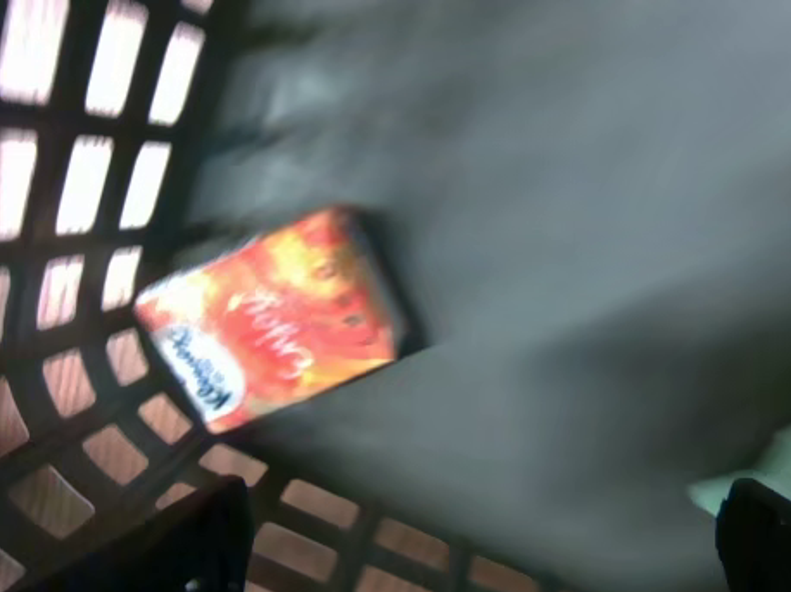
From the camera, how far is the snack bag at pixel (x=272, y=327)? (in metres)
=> 0.180 metres.
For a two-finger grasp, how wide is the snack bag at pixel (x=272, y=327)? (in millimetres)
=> 53 millimetres.
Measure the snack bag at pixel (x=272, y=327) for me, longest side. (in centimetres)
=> 7.4 centimetres.
